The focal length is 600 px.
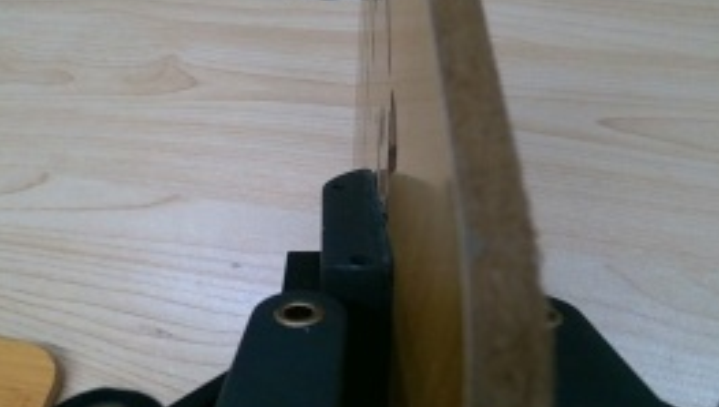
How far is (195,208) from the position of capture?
230mm

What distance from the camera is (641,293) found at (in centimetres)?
19.0

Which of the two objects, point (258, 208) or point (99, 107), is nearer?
point (258, 208)

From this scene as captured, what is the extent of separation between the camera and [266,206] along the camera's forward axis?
0.226m

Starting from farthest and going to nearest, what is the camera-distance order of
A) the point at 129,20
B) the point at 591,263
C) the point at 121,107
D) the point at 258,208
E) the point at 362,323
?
the point at 129,20 → the point at 121,107 → the point at 258,208 → the point at 591,263 → the point at 362,323

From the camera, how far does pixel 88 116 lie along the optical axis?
268mm

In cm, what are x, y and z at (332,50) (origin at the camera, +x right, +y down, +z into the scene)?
(-1.3, -7.0, 27.1)

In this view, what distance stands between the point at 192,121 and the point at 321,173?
2.66 inches

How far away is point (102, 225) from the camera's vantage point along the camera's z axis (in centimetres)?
23.1

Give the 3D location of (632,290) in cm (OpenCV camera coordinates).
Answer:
(8.6, 2.8, 19.0)

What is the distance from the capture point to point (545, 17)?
0.265m

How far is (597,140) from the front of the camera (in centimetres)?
22.5

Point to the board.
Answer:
[468, 214]

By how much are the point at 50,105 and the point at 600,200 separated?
0.244 metres

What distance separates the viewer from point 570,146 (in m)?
0.225

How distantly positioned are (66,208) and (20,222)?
20 millimetres

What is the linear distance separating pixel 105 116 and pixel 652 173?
0.228 m

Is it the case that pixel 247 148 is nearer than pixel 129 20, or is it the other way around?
pixel 247 148
